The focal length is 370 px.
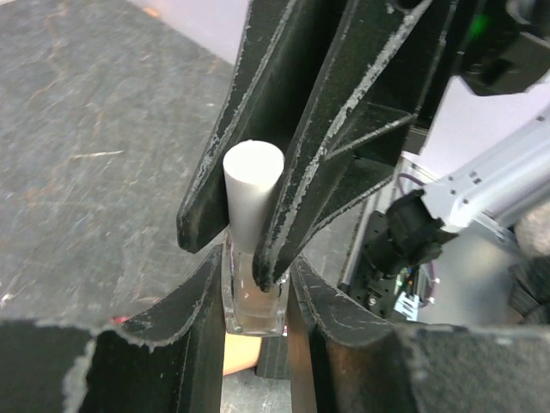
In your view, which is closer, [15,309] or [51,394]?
[51,394]

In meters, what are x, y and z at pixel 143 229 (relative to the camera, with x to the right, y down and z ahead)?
(-0.169, 0.029, 0.473)

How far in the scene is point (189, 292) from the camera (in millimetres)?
95

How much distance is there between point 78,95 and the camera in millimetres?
555

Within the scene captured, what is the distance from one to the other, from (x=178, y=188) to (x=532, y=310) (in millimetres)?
624

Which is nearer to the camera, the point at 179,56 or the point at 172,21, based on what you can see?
the point at 179,56

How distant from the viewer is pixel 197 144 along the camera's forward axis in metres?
0.595

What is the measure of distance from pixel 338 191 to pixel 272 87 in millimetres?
41

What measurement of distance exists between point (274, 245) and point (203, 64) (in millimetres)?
713

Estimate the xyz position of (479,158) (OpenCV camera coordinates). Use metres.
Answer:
(0.246, -0.058, 0.455)

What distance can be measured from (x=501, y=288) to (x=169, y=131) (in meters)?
0.654

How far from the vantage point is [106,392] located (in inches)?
1.32

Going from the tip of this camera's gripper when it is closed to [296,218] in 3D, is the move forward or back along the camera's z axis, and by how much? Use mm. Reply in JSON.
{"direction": "back", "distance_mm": 56}

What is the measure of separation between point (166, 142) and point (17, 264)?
0.881 feet

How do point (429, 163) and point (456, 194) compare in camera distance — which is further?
point (429, 163)

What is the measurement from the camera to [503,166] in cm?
43.3

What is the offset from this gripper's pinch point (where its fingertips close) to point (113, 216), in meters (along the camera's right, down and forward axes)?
(-0.199, -0.006, 0.317)

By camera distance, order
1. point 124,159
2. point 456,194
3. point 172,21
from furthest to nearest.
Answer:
point 172,21, point 124,159, point 456,194

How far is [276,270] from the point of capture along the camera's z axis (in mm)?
93

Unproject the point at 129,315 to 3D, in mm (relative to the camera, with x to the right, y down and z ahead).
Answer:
(-162, 121, 405)

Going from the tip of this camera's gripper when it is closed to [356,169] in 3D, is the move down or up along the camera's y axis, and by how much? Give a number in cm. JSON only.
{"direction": "up", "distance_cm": 3.2}

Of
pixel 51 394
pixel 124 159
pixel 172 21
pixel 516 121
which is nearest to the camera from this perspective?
pixel 51 394

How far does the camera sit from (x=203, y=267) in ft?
0.392

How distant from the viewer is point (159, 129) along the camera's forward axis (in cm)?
58.1

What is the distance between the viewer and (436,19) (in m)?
0.112

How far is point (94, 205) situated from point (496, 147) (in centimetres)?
49.6

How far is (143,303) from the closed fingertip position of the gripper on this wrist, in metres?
0.321
